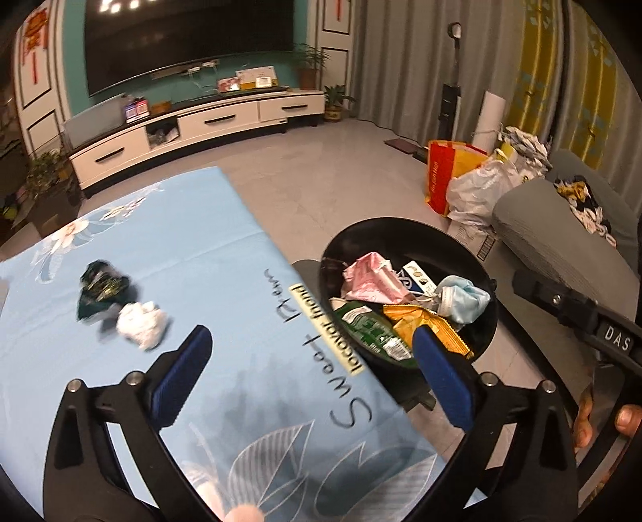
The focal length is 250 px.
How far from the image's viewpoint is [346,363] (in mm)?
198

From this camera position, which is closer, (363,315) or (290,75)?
(363,315)

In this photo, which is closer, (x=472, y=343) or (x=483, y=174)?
(x=472, y=343)

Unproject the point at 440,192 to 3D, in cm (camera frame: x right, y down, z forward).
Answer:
(63.9, -32.5, 106.2)

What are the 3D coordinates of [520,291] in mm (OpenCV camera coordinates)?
(140, 22, 119)

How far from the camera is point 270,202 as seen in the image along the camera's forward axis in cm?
112.3

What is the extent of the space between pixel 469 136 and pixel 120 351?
2126 millimetres

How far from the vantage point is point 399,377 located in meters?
0.195

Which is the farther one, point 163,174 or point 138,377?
point 163,174

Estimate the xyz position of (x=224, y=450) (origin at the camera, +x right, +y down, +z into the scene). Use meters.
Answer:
(-0.067, 0.149, 0.140)

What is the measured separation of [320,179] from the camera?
4.228ft

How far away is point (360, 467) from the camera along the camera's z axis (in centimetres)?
13.4

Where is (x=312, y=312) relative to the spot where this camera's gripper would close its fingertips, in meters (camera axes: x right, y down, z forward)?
(0.002, 0.017, 0.103)

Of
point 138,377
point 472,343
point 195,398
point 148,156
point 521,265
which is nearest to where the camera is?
point 138,377

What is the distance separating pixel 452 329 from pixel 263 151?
1.623 metres

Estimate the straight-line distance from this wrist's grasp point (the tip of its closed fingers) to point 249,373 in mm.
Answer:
101

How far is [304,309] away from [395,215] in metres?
0.966

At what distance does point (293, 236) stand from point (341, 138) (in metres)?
1.250

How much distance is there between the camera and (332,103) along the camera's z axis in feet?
6.777

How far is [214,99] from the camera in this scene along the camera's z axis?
1386 mm

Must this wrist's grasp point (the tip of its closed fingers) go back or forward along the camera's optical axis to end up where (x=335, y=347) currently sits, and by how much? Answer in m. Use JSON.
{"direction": "forward", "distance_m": 0.078}

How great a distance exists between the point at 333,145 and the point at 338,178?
534 millimetres

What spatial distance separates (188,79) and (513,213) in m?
2.117

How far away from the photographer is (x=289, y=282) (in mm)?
260

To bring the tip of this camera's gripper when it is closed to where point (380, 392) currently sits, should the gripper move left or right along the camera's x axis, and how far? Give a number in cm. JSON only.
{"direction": "right", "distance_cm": 5.9}

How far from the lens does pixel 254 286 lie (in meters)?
0.254

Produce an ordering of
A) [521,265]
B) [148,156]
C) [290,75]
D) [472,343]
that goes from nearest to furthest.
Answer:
[472,343], [521,265], [148,156], [290,75]
